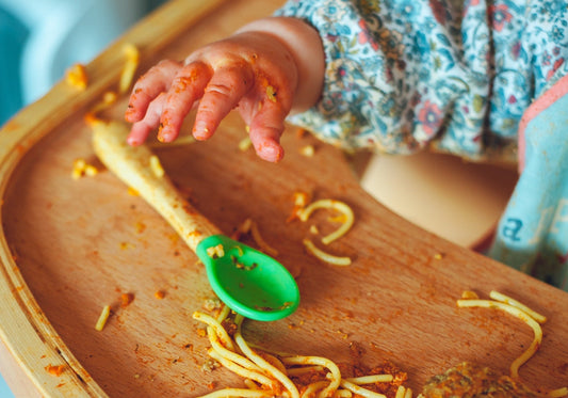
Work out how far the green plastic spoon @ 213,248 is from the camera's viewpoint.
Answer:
38.5 centimetres
